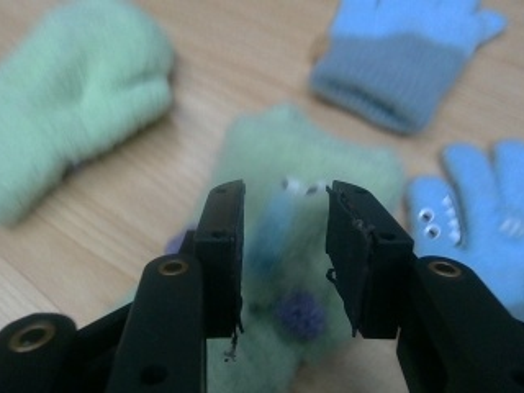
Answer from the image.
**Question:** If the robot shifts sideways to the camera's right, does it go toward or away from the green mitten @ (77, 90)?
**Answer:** away from

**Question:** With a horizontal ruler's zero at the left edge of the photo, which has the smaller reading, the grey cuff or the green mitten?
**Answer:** the green mitten

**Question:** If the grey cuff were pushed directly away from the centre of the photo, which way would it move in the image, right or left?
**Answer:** right

